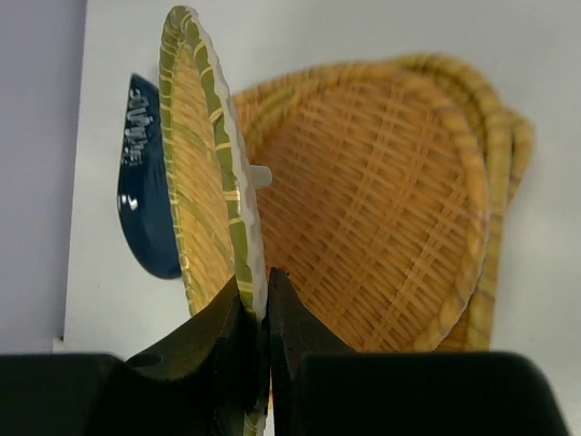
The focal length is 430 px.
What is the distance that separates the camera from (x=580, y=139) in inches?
8.20

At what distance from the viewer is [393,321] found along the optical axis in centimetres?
21.0

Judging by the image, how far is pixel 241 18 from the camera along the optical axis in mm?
367

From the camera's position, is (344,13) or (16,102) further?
(16,102)

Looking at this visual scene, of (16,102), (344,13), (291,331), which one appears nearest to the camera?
(291,331)

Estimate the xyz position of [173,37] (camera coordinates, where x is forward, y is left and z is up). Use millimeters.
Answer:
(179, 50, 77)

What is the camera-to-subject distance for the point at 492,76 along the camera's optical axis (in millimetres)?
234

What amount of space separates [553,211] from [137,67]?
1.440 ft

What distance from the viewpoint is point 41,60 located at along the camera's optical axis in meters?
0.575

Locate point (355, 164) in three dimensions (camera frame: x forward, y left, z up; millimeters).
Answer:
(242, -37, 30)

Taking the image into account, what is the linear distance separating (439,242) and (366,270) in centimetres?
4.9

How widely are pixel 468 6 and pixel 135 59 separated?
374 millimetres

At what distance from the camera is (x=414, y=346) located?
0.191 m

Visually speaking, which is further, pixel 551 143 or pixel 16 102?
pixel 16 102

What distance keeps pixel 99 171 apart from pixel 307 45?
347 mm

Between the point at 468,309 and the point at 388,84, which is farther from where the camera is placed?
the point at 388,84

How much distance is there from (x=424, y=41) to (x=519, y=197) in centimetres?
10.9

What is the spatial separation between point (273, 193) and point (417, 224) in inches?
4.36

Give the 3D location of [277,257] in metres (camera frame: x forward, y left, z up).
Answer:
(0.282, 0.009, -0.026)

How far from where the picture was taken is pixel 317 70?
0.857 ft

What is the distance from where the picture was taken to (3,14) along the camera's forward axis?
533 mm

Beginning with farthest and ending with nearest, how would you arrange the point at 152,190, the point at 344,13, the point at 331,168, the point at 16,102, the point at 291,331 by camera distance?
the point at 16,102 → the point at 152,190 → the point at 344,13 → the point at 331,168 → the point at 291,331

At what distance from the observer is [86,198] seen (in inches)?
22.18
